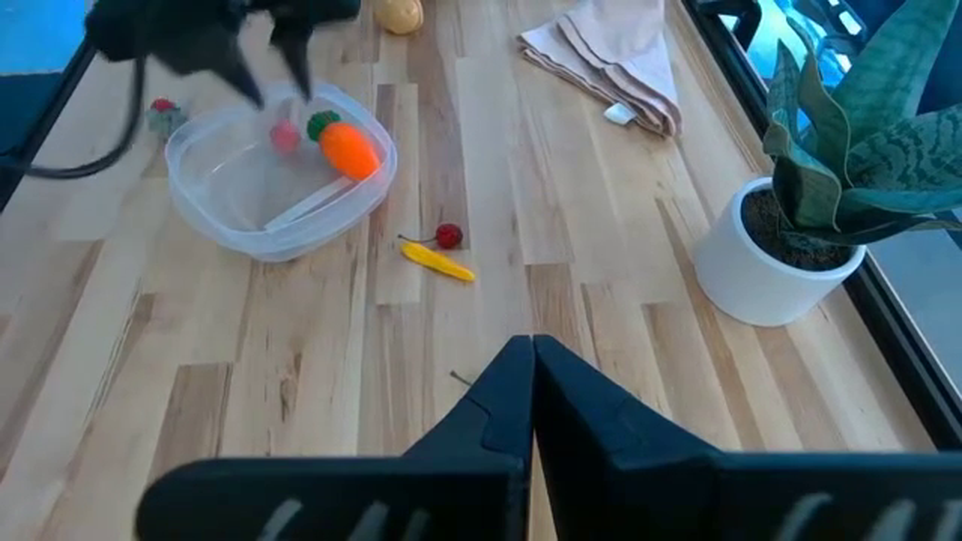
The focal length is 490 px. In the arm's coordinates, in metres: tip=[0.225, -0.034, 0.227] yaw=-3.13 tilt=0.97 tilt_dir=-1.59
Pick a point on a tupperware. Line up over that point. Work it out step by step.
Tupperware: pixel (226, 191)
Spot straight below the gripper: (491, 518)
Offset right in the picture ~ -0.235 m
Offset up in the picture ~ 0.257 m
Picture right, in the arm's axes = (cos(yaw), sin(yaw)) = (cos(-3.13), sin(-3.13)) = (-1.000, -0.012)
Picture up, in the arm's axes = (-sin(yaw), cos(yaw)) = (0.012, -1.000)
Move = offset right * picture right + offset up * picture up = -0.235 * (-1.000, -0.012) + 0.257 * (0.012, -1.000) = (0.238, -0.254) m
Goal = tip + move = (0.225, -0.034) + (0.238, -0.254) = (0.463, -0.288) m
Distance to move = sqrt(0.238**2 + (-0.254)**2) = 0.348 m
Lined up already (within 0.02 m)? 0.348 >= 0.02, so no
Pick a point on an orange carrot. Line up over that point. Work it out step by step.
Orange carrot: pixel (346, 148)
Spot straight below the gripper: (491, 518)
Offset right in the picture ~ -0.124 m
Offset up in the picture ~ 0.274 m
Picture right, in the arm's axes = (cos(yaw), sin(yaw)) = (cos(-3.13), sin(-3.13)) = (-1.000, -0.012)
Picture up, in the arm's axes = (-sin(yaw), cos(yaw)) = (0.012, -1.000)
Move = offset right * picture right + offset up * picture up = -0.124 * (-1.000, -0.012) + 0.274 * (0.012, -1.000) = (0.127, -0.273) m
Goal = tip + move = (0.225, -0.034) + (0.127, -0.273) = (0.352, -0.307) m
Distance to move = sqrt(0.127**2 + (-0.273)**2) = 0.301 m
Lined up already (within 0.02 m)? 0.301 >= 0.02, so no
